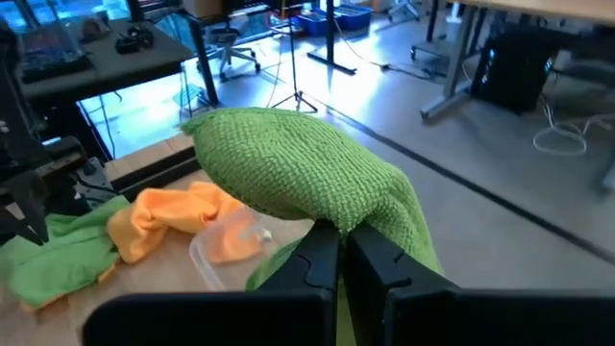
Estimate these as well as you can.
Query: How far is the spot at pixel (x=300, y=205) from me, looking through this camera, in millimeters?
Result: Around 98 millimeters.
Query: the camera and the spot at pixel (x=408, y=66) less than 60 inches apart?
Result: No.
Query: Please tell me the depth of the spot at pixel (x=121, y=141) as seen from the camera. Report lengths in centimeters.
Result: The depth is 248.1 centimeters.
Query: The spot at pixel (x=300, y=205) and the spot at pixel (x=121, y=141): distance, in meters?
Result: I'd say 2.852 meters.
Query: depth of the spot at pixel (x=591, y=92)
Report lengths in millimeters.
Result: That's 2704 millimeters.
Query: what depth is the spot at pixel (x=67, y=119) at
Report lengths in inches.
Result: It's roughly 32.4 inches from the lens.
